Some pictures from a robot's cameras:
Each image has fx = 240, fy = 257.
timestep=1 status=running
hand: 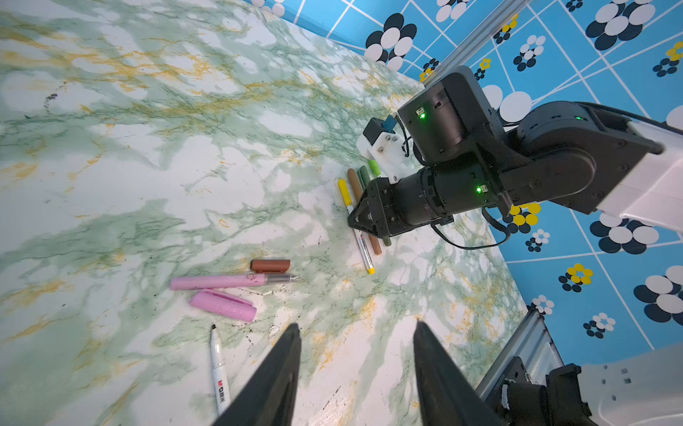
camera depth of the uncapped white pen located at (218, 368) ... 0.206 metres
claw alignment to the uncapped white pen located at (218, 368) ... left by 0.118 metres, down by 0.129 metres
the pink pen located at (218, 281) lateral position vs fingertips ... left by 0.131 metres
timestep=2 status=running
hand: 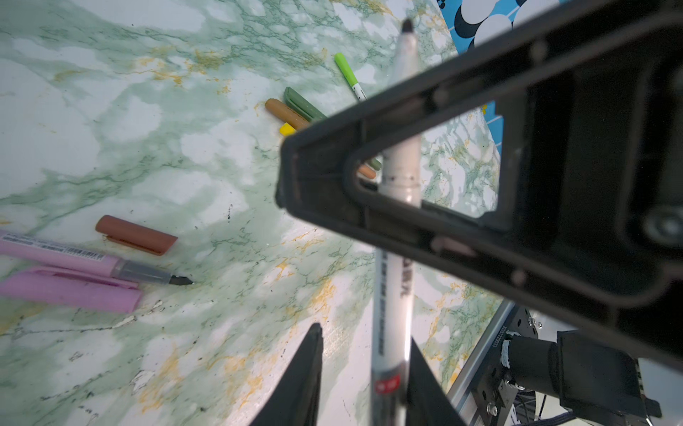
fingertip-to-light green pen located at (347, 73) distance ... 0.294 metres
